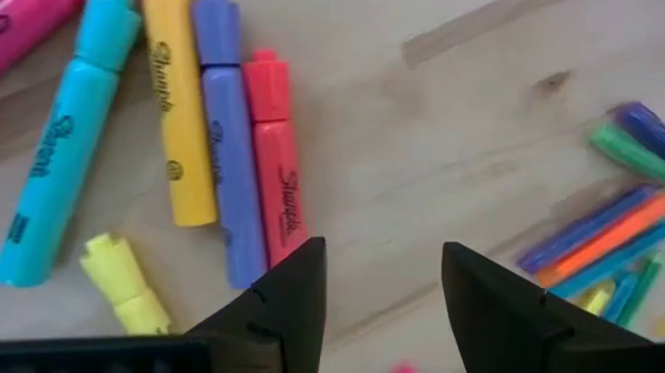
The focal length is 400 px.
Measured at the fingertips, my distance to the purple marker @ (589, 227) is 154 mm.
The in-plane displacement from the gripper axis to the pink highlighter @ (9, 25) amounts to 127 mm to the left and 62 mm up.
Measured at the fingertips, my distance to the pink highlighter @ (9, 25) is 150 mm.
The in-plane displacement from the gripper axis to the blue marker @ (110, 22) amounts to 97 mm to the left and 63 mm up.
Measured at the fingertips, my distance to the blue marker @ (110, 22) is 129 mm.
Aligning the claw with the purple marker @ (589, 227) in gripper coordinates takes 115 mm to the right and 35 mm down.
